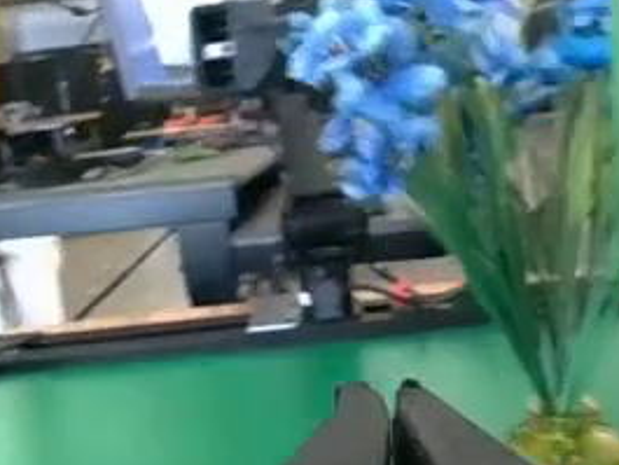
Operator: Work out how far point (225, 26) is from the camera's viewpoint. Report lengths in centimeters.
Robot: 52.7 centimeters, roughly.
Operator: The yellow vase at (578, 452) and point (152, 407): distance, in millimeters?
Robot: About 405 millimeters apart.
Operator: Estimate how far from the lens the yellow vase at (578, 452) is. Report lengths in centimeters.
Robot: Somewhere near 34.3 centimeters.
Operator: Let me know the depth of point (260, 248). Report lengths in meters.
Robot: Maybe 1.052 meters.
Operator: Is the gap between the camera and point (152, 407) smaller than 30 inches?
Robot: Yes.
